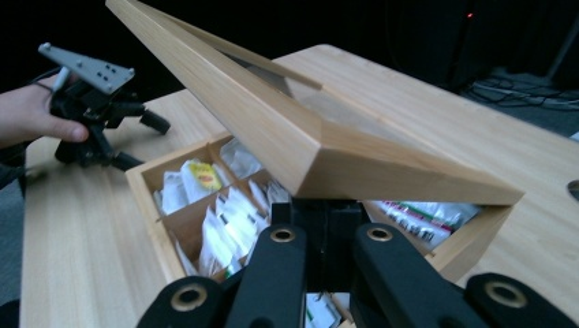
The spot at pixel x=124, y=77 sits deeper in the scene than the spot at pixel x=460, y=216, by 14.4 cm.
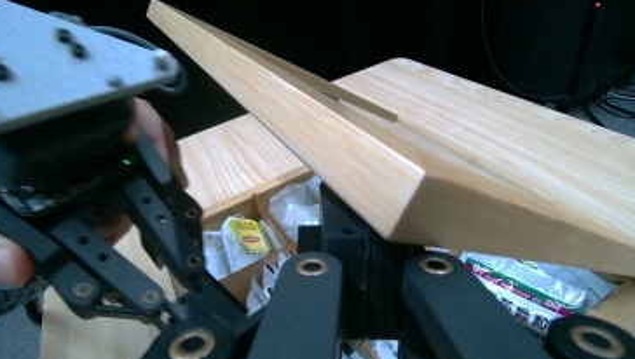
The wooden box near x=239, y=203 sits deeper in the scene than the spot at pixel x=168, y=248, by 15.5 cm.
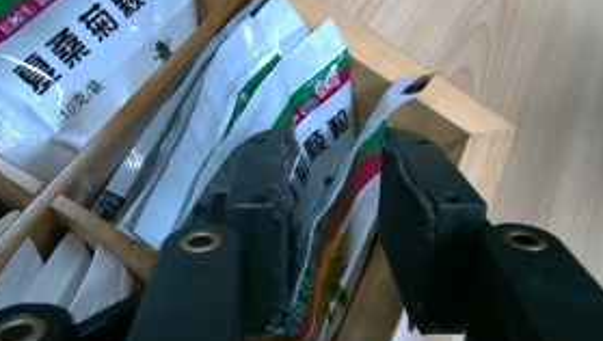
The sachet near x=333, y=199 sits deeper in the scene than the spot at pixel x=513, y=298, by 3.9 cm.
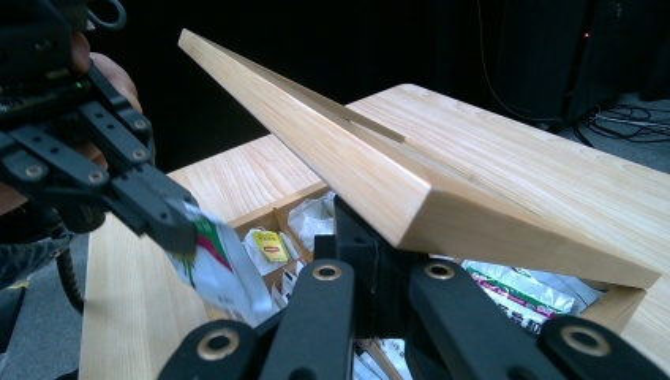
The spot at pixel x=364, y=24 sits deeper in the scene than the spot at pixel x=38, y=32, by 111.2 cm.
